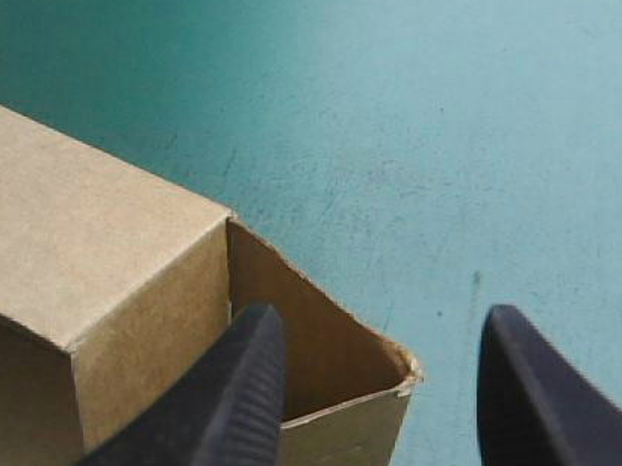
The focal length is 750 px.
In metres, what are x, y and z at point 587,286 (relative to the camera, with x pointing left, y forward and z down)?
(-0.189, 0.506, 0.037)

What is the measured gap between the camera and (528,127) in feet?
1.87

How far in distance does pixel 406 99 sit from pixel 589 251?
182 millimetres

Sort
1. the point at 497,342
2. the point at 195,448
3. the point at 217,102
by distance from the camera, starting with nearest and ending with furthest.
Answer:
the point at 195,448 → the point at 497,342 → the point at 217,102

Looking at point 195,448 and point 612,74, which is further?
point 612,74

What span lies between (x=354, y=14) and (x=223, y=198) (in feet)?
0.69

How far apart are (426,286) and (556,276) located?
0.09 meters

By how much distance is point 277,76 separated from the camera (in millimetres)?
593

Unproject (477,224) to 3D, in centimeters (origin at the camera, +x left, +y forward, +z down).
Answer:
(-11.9, 52.8, -0.6)

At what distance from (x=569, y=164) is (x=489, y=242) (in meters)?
0.10

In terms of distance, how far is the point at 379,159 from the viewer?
0.56m

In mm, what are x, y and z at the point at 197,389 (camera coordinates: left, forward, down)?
(14, 94, 19)

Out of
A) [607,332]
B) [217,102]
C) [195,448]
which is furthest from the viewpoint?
[217,102]

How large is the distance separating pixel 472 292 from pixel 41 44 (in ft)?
1.28

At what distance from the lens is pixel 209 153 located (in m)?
0.56

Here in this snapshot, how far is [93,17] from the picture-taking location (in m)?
0.62

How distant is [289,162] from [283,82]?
78 mm

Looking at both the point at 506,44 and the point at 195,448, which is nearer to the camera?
the point at 195,448

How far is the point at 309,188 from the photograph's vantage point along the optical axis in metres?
0.54

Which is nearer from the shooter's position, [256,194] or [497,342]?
[497,342]

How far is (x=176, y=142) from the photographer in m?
0.56

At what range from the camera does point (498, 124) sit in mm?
571

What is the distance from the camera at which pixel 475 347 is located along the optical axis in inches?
19.10
